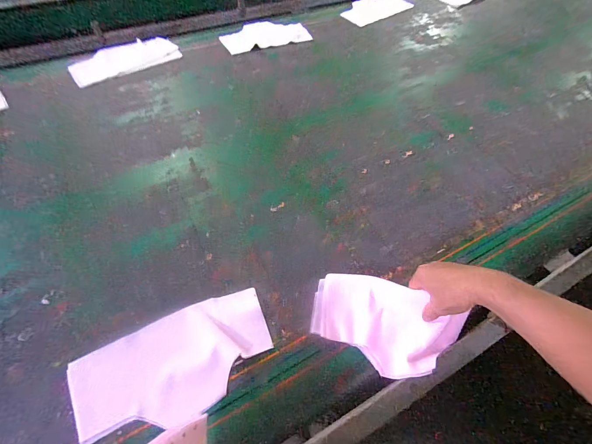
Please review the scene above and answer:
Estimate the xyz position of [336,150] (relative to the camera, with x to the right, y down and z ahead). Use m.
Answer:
(0.109, -0.194, 0.800)

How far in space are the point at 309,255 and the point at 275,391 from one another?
25.4 cm

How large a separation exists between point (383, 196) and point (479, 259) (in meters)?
0.241

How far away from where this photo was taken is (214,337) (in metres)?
0.510

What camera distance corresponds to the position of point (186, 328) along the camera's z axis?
51.3 cm

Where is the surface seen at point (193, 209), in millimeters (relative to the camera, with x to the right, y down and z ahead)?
(-230, -28, 660)

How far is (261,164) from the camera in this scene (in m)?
0.756

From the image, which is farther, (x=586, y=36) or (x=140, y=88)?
(x=586, y=36)

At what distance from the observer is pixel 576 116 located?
929 mm

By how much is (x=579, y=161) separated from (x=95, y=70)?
4.840 ft

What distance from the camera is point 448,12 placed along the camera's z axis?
1.307 m

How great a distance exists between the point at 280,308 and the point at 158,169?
45.3cm

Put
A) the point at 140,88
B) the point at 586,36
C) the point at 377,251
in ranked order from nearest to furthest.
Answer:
the point at 377,251 < the point at 140,88 < the point at 586,36

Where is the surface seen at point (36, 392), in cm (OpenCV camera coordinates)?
(-43.5, 28.7, 49.7)

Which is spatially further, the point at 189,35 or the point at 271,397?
the point at 189,35

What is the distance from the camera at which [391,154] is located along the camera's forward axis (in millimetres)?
798

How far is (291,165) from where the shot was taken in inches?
29.87

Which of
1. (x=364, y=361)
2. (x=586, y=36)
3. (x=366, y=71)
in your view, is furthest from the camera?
(x=586, y=36)

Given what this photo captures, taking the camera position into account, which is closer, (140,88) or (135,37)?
(140,88)

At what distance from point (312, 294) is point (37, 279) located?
513 mm

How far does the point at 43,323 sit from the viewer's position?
52.8cm

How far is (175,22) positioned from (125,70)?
331 millimetres

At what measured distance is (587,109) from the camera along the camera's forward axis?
0.937 meters
